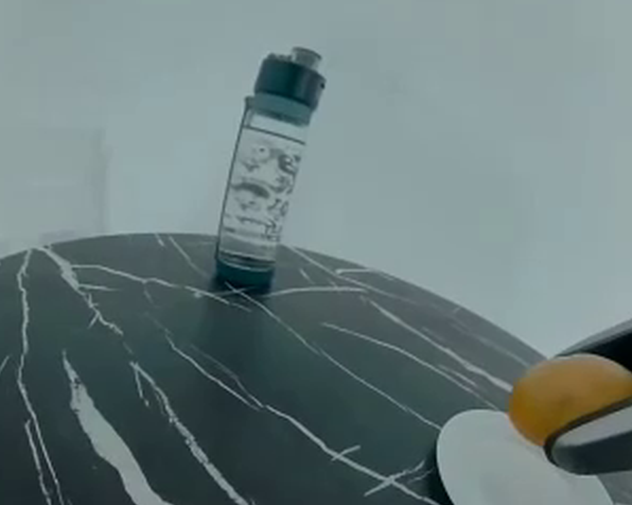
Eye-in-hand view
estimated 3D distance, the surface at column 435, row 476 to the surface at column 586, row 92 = 80.2 cm
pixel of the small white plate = column 497, row 474
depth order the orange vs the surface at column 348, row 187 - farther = the surface at column 348, row 187
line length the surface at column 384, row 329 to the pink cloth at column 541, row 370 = not in the image
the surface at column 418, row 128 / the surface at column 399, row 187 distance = 12.7 cm
